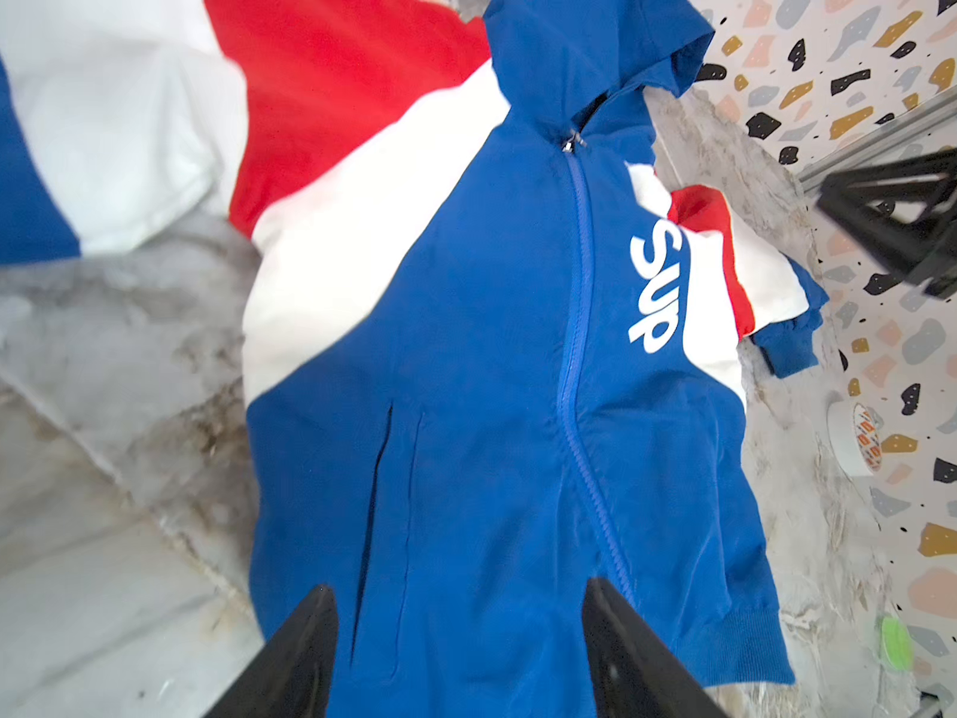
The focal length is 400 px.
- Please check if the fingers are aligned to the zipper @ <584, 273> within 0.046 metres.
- No
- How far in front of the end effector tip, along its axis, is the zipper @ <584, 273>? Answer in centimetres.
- 20.5 centimetres
